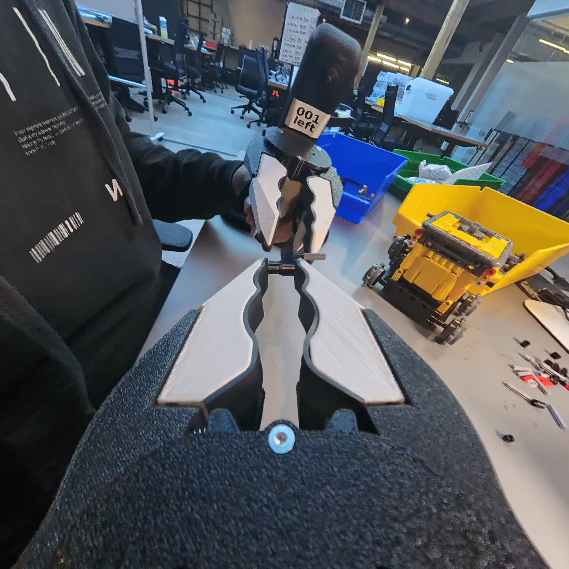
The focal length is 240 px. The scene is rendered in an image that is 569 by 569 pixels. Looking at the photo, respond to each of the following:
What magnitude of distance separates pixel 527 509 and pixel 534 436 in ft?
0.246

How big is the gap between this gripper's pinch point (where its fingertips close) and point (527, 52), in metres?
6.882

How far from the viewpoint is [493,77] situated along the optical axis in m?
4.491

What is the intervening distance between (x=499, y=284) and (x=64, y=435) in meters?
0.536

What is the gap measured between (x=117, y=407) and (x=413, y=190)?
0.515m

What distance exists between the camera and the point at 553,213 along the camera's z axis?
3.634m

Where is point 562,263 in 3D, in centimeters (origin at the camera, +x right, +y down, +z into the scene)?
(81.3, -6.0, 69.9)

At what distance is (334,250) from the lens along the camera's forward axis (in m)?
0.402

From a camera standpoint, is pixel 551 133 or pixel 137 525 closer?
pixel 137 525

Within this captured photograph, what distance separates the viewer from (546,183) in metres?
3.646

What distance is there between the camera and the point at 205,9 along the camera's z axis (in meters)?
4.994

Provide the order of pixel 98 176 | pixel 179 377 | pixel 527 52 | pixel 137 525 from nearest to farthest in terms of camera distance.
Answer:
pixel 137 525 → pixel 179 377 → pixel 98 176 → pixel 527 52

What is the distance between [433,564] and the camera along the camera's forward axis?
37 mm

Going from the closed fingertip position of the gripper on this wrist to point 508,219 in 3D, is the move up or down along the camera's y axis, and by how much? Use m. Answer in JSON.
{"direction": "up", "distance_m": 0.131}

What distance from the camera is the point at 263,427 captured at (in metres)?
0.184

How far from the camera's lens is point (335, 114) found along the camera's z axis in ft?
6.457

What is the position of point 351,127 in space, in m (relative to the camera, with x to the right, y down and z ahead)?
(1.152, -2.688, 4.096)

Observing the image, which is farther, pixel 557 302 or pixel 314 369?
pixel 557 302

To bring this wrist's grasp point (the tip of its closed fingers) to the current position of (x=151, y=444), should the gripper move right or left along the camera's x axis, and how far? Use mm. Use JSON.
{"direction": "left", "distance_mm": 30}

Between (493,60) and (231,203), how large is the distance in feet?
22.658

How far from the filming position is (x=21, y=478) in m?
0.137

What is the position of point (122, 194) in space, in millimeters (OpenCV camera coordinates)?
(-142, -79, 208)

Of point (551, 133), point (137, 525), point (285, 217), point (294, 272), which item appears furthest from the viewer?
point (551, 133)

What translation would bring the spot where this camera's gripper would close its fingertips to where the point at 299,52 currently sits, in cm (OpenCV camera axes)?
(11.5, -174.3, 165.4)

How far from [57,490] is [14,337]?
107 millimetres

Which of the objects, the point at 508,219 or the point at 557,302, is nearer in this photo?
the point at 557,302

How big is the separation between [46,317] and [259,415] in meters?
0.155
